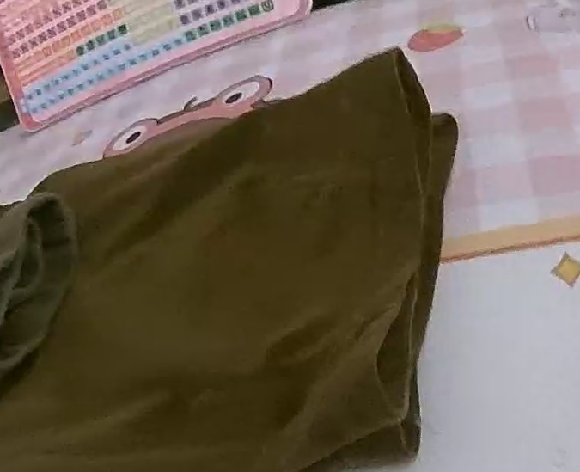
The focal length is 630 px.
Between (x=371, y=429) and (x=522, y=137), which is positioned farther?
(x=522, y=137)

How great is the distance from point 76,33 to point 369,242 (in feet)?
1.464

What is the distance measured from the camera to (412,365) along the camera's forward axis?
0.707 feet

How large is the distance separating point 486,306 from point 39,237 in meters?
0.259

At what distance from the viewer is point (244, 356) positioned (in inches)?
9.99

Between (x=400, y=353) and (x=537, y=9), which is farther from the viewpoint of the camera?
(x=537, y=9)

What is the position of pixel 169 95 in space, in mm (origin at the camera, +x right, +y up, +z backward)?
(-100, 119, -525)

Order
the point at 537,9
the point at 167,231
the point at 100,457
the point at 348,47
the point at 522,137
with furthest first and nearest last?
the point at 348,47 → the point at 537,9 → the point at 167,231 → the point at 522,137 → the point at 100,457

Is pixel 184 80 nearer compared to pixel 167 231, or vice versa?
pixel 167 231

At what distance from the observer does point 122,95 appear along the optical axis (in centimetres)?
57.8

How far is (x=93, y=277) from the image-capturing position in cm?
34.7

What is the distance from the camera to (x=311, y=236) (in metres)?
0.288

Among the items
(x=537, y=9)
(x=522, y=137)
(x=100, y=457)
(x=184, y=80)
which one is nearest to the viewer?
(x=100, y=457)

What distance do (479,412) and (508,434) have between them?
14 mm

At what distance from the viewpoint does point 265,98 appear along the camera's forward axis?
1.449 ft

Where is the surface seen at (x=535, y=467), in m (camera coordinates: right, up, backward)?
(0.077, -0.071, -0.181)

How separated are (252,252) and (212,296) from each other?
0.028 m

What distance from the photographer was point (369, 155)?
28.5 cm

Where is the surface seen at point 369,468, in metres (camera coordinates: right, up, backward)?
(0.026, -0.078, -0.206)

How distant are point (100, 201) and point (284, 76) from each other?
0.165 meters

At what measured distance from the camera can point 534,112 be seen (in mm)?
314

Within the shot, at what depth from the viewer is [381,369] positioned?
21.2cm

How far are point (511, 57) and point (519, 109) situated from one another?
61 mm
